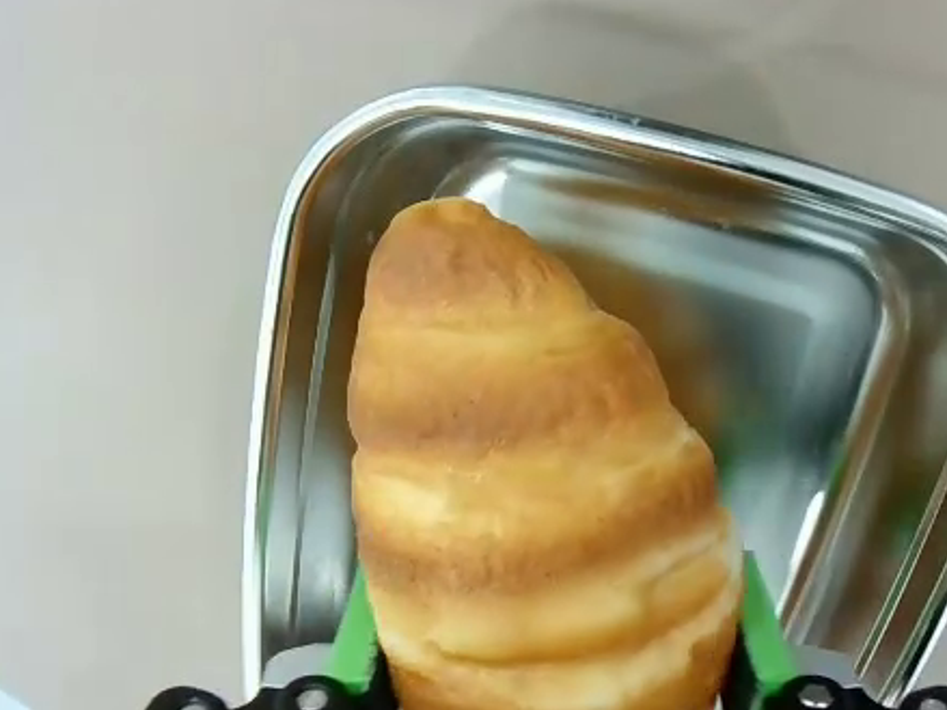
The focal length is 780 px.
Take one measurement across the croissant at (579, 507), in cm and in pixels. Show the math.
True size ≈ 5.3 cm
Endpoints: (360, 562), (716, 473)
Size in pixels = √((716 − 360)² + (562 − 473)²) = 367 px
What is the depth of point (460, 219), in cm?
10.5
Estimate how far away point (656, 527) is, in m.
0.10
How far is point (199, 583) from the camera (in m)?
0.22
